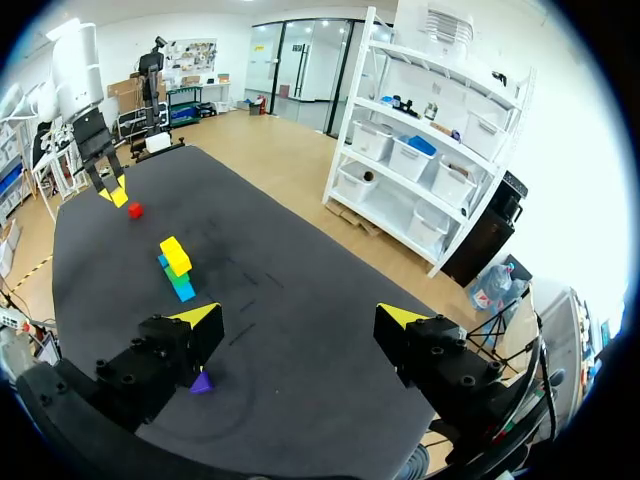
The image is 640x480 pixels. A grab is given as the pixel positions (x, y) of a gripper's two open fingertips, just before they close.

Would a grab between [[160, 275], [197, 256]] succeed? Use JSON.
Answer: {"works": true}

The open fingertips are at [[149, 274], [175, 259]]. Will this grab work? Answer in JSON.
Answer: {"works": false, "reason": "finger_hits_object"}

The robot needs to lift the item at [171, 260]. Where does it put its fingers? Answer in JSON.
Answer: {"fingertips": [[164, 272], [191, 257]]}

